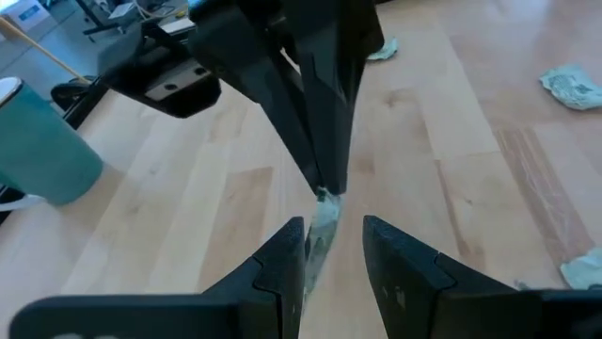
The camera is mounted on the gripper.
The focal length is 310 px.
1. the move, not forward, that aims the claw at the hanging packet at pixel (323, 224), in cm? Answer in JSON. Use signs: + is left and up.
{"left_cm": 0.3, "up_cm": 0.2}
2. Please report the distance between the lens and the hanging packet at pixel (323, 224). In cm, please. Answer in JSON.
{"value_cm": 10.7}
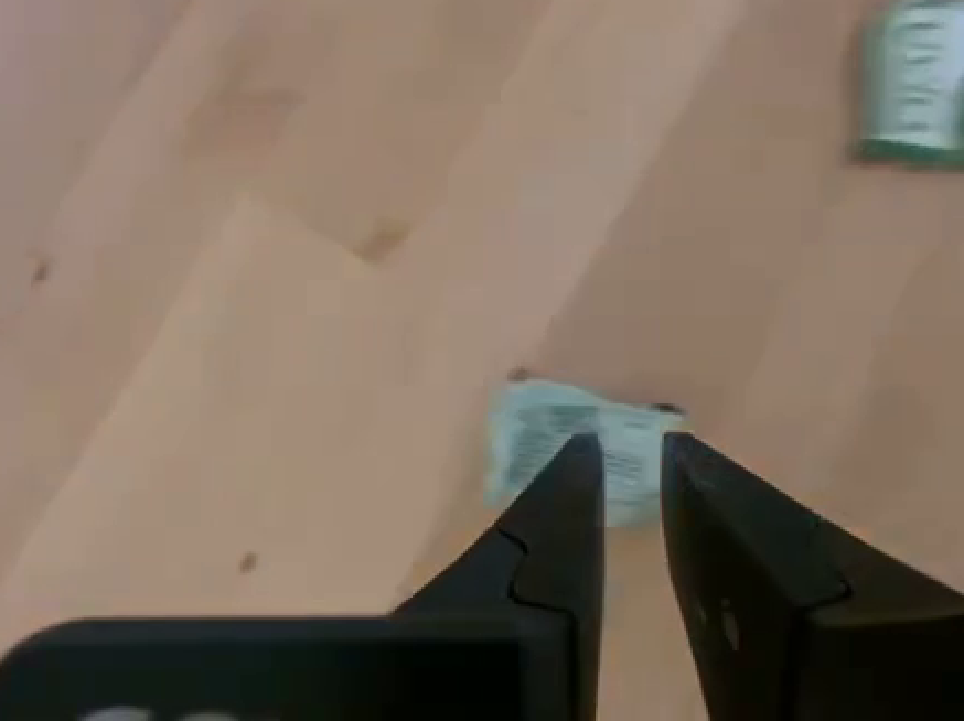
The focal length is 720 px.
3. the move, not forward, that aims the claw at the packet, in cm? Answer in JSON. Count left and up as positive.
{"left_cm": -8.1, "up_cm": 5.5}
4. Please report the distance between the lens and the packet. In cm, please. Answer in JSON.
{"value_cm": 17.5}
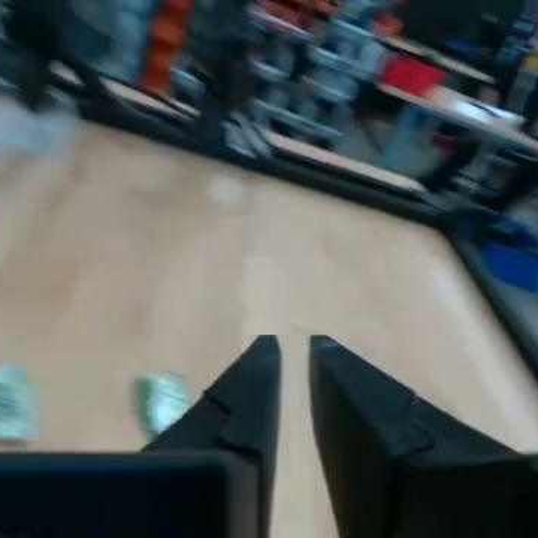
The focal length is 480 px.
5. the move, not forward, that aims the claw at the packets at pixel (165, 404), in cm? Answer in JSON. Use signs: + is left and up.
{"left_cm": 6.1, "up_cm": -13.0}
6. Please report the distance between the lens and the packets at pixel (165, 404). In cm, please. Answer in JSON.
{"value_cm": 30.5}
